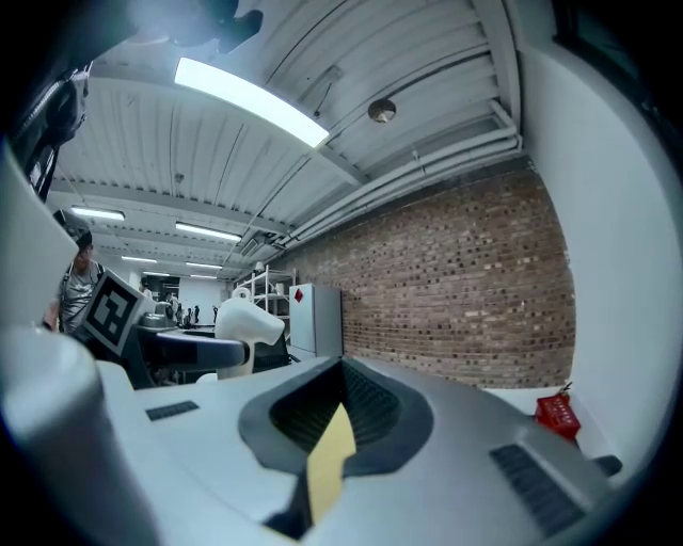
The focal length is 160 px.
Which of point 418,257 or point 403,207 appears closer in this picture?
point 418,257

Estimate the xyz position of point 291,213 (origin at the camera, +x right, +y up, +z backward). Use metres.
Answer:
(-0.901, 1.063, -2.651)

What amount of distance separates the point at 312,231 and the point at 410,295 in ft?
5.818

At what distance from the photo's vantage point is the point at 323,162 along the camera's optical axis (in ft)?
4.709

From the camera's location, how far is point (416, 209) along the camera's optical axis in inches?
64.46

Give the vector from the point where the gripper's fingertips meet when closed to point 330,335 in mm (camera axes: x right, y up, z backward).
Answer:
(-157, -723, -1852)

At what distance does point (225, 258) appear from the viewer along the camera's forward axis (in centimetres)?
403.3

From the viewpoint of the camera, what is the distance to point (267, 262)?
422.3cm

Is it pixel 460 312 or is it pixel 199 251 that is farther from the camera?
pixel 199 251

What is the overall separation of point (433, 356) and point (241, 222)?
327.7 centimetres

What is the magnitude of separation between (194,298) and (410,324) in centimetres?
625.4

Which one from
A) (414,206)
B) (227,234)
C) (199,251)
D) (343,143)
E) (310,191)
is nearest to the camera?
(343,143)

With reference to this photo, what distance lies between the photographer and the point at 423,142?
130.9cm

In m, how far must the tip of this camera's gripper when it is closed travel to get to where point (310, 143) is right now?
1.459

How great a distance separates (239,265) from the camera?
456.0cm

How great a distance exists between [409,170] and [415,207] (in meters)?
0.453

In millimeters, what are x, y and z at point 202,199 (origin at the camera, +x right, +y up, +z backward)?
(-2162, 1143, -1864)

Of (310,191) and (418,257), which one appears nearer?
(418,257)

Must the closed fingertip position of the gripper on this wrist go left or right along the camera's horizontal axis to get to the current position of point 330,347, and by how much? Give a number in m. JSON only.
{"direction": "left", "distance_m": 0.157}

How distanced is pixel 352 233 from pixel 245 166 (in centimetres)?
161.7

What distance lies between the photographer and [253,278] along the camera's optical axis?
123.30 inches

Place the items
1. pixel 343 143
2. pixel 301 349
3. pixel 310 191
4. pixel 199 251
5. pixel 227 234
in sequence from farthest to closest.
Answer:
pixel 199 251 → pixel 227 234 → pixel 310 191 → pixel 301 349 → pixel 343 143

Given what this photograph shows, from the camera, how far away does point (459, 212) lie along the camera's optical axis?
1.329 meters

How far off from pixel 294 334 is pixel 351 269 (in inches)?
45.74

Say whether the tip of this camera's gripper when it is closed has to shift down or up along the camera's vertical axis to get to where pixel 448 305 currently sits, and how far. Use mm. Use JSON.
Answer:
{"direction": "down", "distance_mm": 243}

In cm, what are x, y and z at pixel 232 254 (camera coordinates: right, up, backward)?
(-305.6, 55.0, -389.6)

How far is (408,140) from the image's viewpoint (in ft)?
4.293
